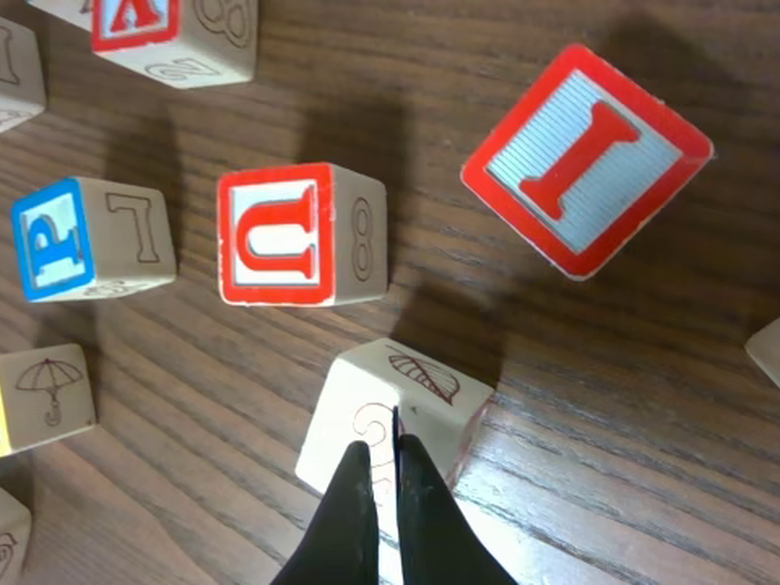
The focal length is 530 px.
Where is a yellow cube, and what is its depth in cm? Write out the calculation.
Location: (26, 382)
Edge pixels: (8, 355), (25, 449)
Size in pixels = sqrt((25 - 8)^2 + (449 - 355)^2) = 96 px
Real size: about 2.9 cm
Depth = focal length * real size / size in pixels = 530 * 2.9 / 96 = 16.0 cm
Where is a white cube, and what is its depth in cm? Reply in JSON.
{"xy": [384, 379], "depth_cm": 10.8}
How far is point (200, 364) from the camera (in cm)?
16.3
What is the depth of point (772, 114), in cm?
10.3
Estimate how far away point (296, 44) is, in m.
0.14
